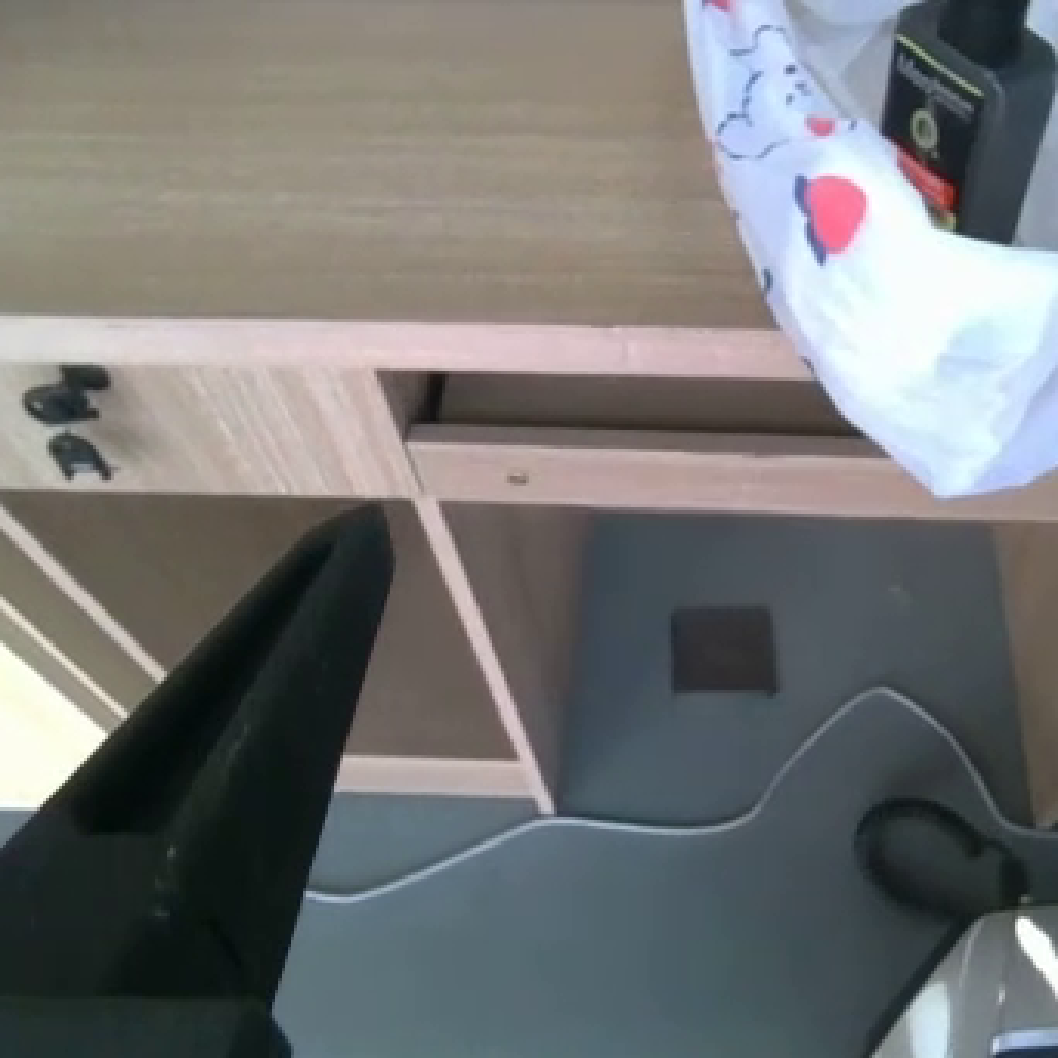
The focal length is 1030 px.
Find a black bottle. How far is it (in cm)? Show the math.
Pixel: (972, 81)
Endpoints: (885, 99), (1043, 127)
Size in pixels = sqrt((1043 - 885)^2 + (127 - 99)^2) = 160 px
Real size ≈ 6.4 cm
Depth = focal length * real size / size in pixels = 1030 * 6.4 / 160 = 41.2 cm
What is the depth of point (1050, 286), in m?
0.341
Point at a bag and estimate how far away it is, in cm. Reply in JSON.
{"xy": [966, 338], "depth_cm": 34.3}
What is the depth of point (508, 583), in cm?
79.1
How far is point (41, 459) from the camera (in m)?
0.545
